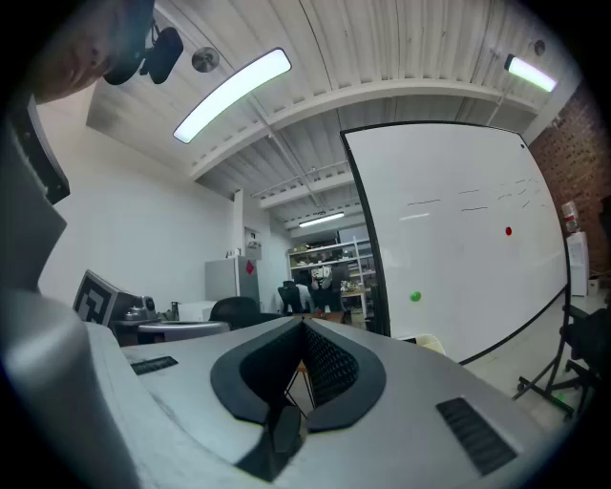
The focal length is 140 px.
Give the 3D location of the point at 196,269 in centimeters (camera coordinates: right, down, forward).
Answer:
(-161.2, 38.8, 184.3)

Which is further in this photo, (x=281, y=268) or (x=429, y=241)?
(x=281, y=268)

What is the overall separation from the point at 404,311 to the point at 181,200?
2753 millimetres

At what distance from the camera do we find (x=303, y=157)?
232.8 centimetres

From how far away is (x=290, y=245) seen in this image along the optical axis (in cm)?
476.5

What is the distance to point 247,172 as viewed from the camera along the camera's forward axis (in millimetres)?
2485

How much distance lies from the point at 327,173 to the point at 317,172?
0.784 feet

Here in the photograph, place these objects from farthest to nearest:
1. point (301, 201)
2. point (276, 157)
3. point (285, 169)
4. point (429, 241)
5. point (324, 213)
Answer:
point (324, 213), point (301, 201), point (285, 169), point (276, 157), point (429, 241)

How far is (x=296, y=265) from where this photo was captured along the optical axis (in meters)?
4.30

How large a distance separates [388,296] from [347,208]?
4.52 meters

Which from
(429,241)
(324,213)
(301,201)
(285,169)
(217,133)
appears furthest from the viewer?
(324,213)

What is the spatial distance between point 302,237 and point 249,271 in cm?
287.9

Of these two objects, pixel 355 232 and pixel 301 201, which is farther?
pixel 355 232

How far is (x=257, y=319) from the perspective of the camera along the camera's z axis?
71.6 centimetres

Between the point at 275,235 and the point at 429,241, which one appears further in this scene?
the point at 275,235

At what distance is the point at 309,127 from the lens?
175.1 cm

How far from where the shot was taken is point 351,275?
403.4cm

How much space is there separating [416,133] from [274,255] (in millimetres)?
3591

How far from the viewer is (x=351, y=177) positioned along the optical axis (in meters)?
2.83

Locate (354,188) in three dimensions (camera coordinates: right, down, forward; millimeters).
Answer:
(1316, -1454, 3570)

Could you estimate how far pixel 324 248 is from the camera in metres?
4.47

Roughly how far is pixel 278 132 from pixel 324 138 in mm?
723

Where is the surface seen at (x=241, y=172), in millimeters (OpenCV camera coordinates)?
(-1203, -1351, 2451)
